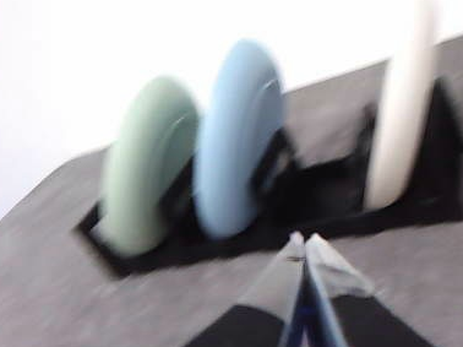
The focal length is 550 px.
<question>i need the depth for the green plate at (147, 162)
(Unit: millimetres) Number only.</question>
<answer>521</answer>
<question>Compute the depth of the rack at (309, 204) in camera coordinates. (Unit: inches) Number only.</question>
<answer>22.3</answer>
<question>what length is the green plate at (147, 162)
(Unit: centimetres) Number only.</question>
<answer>19.5</answer>
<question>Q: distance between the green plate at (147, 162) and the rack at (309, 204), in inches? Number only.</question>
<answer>6.5</answer>
